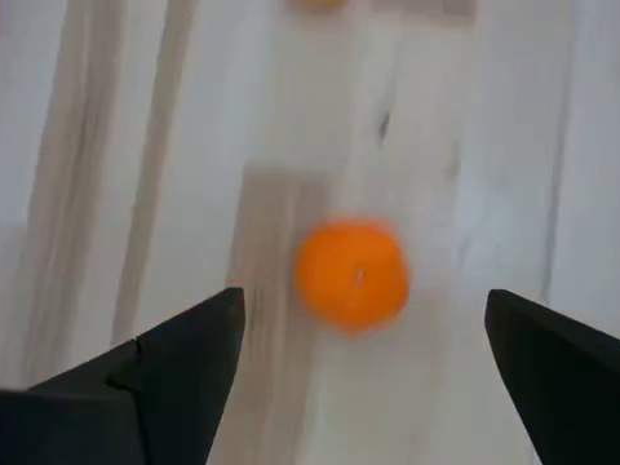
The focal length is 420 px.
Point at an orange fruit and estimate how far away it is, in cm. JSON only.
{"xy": [350, 264], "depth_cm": 14.3}
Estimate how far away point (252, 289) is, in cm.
17.1
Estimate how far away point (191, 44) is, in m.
0.178
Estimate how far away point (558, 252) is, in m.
0.174
